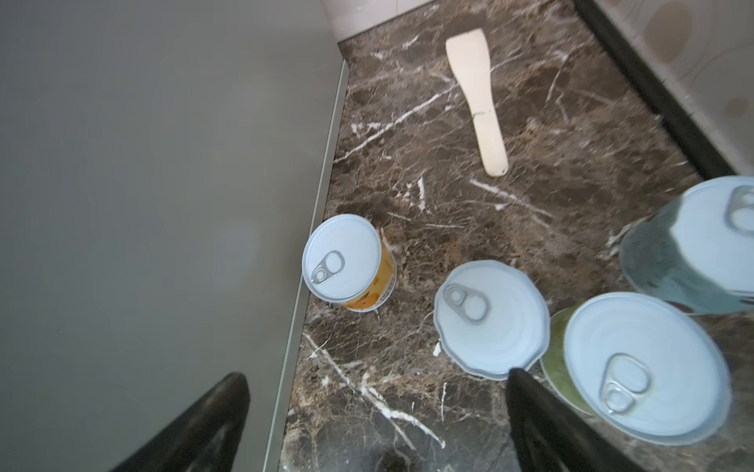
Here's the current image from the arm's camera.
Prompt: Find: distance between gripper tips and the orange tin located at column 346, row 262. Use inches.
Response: 5.7

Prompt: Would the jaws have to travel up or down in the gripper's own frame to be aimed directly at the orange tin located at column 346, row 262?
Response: down

